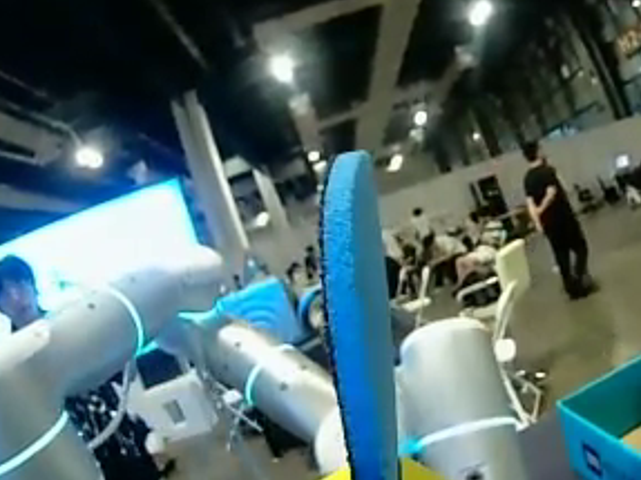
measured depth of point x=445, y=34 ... 6.45 metres
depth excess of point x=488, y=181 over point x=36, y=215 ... 1.23 metres
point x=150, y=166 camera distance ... 6.15 metres
